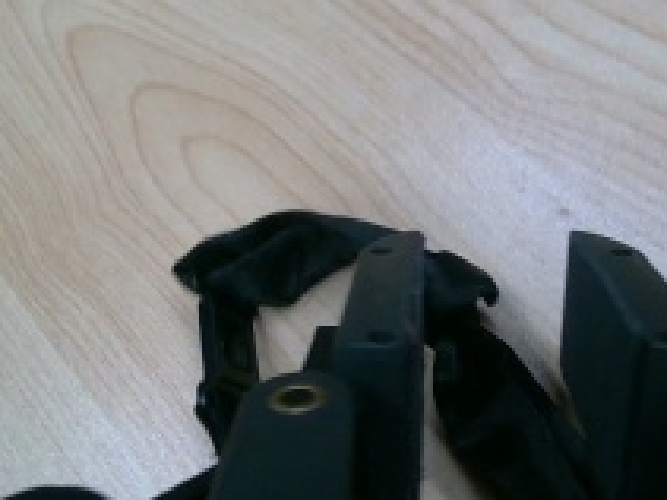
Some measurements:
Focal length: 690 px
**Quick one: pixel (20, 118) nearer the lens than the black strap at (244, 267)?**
No.

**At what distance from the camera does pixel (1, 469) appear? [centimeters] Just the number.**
13.1

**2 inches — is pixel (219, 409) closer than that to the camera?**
No.

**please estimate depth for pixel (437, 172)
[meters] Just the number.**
0.135

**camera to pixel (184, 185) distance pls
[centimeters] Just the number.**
15.0

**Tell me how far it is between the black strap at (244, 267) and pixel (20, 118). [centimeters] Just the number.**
8.3

